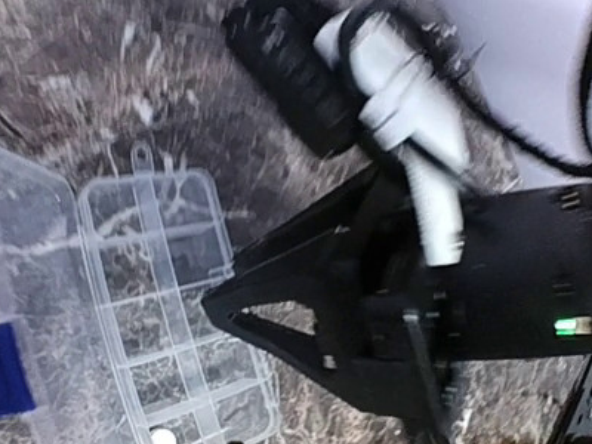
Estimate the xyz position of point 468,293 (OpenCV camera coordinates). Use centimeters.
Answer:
(5.0, 2.1, 14.2)

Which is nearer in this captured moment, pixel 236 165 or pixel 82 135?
pixel 82 135

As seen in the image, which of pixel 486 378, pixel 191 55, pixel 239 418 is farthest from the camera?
pixel 486 378

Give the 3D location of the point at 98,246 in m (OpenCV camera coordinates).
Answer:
(-0.085, 0.011, 0.209)

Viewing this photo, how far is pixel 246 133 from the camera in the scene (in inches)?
10.97

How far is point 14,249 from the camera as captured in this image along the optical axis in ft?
0.603

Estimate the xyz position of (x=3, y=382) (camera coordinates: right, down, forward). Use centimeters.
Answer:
(-11.1, 6.2, 16.5)

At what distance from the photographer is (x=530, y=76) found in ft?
1.723

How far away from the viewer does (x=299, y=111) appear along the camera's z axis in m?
0.139

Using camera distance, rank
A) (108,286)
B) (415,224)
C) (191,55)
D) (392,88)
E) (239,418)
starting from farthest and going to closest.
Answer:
(191,55)
(239,418)
(108,286)
(415,224)
(392,88)

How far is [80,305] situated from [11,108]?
0.090 metres

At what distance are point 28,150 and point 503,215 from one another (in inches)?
7.39

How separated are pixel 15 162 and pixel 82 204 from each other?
35 millimetres

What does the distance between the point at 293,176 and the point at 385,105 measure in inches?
6.96

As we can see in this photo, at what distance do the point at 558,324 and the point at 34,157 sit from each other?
0.207m

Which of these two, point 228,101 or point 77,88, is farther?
point 228,101

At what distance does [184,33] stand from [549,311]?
0.762ft

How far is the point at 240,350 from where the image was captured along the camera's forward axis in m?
0.242

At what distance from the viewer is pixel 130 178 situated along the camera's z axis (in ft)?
0.746

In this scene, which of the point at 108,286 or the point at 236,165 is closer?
the point at 108,286

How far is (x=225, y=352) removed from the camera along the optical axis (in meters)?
0.236

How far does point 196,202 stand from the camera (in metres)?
0.247

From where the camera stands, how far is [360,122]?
0.137 m
